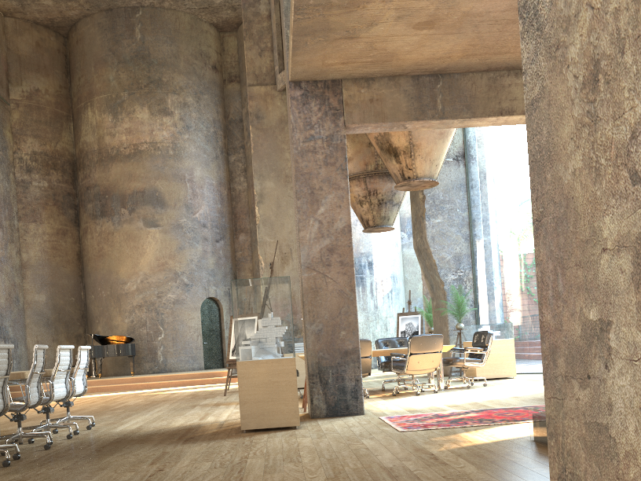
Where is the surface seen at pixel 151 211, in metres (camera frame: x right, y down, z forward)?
(-5.18, -0.88, 21.41)

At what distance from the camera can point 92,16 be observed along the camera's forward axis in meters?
22.6

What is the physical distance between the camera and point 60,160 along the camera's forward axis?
22.7 metres

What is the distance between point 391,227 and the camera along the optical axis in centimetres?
1750

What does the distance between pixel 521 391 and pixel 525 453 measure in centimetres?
515

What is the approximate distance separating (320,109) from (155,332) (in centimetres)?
1422

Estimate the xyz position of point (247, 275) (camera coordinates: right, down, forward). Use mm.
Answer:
(-2442, 1180, 23248)

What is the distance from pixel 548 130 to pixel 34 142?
2299cm

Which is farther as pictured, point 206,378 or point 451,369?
point 206,378

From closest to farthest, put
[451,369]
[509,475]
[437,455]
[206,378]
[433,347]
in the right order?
[509,475] → [437,455] → [433,347] → [451,369] → [206,378]

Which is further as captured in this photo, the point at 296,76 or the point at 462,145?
the point at 462,145

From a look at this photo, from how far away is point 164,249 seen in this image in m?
21.3

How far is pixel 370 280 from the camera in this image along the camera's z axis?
21.8 meters

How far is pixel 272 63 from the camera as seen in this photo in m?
15.7

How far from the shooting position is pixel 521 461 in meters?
4.23

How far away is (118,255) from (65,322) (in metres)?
2.88

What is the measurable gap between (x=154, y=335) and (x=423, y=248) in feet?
31.7

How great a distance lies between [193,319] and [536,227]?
2054cm

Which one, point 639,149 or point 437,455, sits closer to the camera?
point 639,149

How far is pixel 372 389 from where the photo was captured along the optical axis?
11918 millimetres

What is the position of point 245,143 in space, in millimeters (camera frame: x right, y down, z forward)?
(-2512, -3180, 23798)

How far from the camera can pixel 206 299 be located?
21.9m

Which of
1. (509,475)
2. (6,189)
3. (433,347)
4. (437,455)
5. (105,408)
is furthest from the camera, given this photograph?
(6,189)
